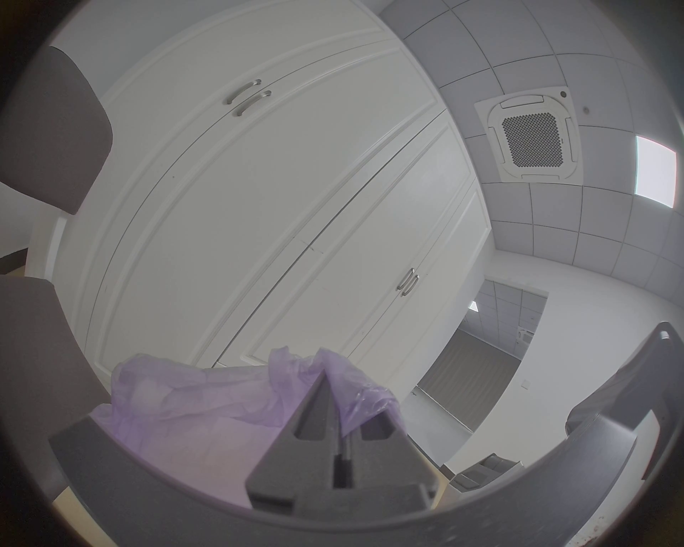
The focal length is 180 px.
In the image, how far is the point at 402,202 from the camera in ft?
1.997

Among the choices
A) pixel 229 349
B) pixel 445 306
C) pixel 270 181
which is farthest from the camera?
pixel 445 306

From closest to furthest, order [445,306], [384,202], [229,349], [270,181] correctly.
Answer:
[270,181] → [229,349] → [384,202] → [445,306]

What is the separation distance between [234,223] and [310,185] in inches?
8.51

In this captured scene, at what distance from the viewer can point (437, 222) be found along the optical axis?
0.719 metres

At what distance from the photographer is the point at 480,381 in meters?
4.478

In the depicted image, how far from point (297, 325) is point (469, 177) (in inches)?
41.66

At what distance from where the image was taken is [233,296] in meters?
0.440

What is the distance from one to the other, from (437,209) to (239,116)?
75.9 cm

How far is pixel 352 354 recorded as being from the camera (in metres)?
0.684

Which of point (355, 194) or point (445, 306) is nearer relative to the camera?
point (355, 194)

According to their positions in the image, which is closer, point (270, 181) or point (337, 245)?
point (270, 181)

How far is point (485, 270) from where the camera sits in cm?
229.1

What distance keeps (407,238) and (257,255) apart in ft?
1.696

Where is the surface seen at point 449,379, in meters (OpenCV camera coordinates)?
(3.606, 3.538, 5.149)

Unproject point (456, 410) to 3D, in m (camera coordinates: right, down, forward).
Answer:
(3.645, 4.327, 4.427)

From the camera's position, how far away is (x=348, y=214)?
0.530m

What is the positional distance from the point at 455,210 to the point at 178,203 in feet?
3.347

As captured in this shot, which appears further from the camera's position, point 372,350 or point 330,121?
point 372,350

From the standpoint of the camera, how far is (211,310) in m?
0.419

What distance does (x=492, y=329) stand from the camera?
418.9 cm

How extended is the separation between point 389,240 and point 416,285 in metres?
0.255

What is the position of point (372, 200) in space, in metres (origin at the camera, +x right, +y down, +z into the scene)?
(0.098, -0.231, 0.554)
